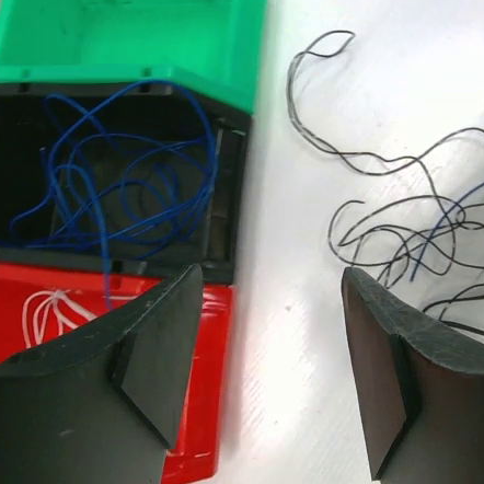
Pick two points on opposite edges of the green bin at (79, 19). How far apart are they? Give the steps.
Real span ~ 18.2 cm
Edge pixels: (1, 5), (260, 36)
Span in pixels = sqrt((260 - 1)**2 + (36 - 5)**2) = 261 px
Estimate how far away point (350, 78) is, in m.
0.324
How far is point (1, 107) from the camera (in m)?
0.293
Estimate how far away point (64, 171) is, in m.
0.344
